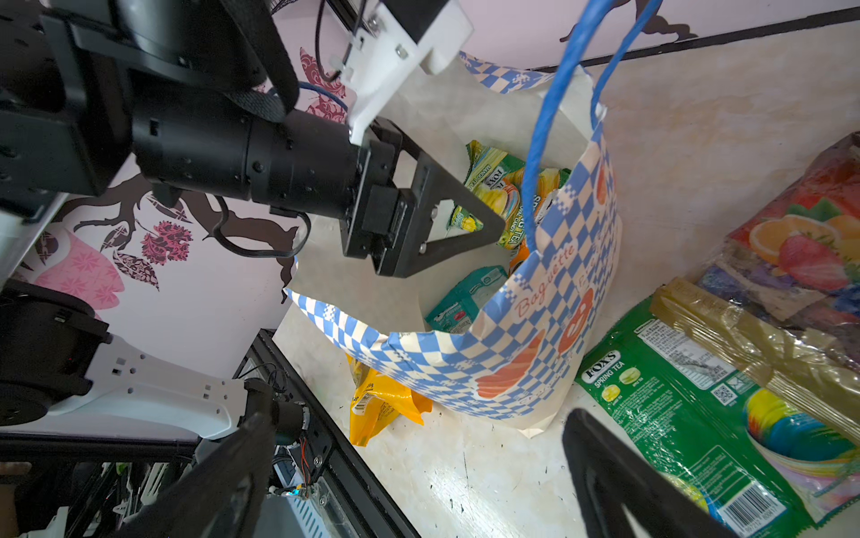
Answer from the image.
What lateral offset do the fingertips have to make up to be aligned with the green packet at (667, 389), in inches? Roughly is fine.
Right 9 inches.
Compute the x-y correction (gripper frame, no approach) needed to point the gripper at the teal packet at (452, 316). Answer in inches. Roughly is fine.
Right 2 inches, down 7 inches.
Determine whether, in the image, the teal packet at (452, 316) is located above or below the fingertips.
Above.
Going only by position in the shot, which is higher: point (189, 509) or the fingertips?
The fingertips.
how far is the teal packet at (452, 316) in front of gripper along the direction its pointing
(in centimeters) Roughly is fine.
29 centimeters.
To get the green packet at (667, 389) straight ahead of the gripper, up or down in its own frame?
Down.
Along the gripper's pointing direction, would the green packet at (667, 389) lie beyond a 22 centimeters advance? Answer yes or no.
No.
